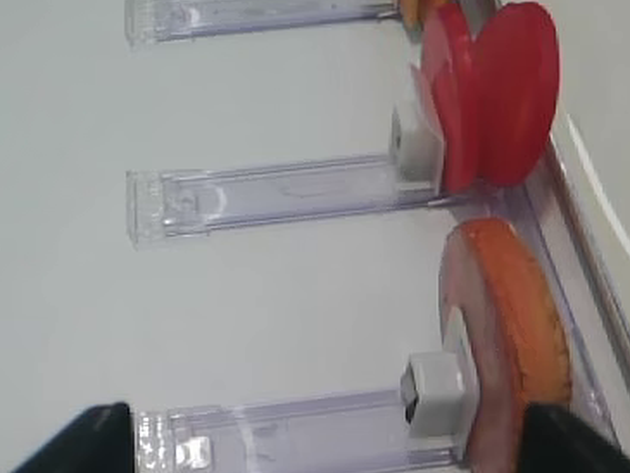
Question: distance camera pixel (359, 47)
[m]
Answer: 0.467

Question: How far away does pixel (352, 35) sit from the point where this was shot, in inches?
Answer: 18.6

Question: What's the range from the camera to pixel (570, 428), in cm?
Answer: 10.6

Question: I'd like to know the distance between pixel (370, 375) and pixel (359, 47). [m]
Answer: 0.201

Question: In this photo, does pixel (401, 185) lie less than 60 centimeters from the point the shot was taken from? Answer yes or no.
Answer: Yes.

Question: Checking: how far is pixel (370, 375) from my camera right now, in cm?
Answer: 34.8

